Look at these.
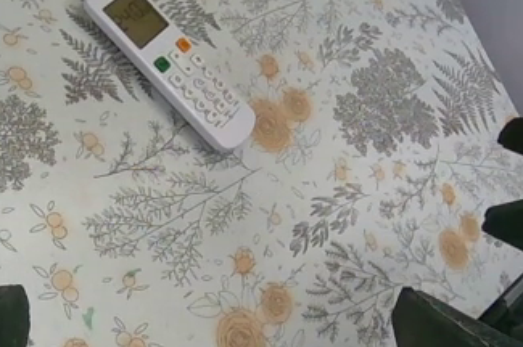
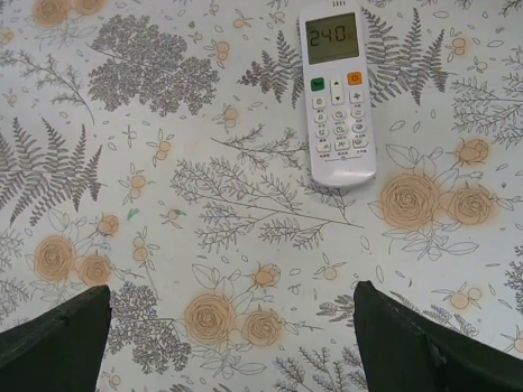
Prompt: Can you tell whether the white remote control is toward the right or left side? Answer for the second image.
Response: right

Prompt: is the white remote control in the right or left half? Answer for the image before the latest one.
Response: left

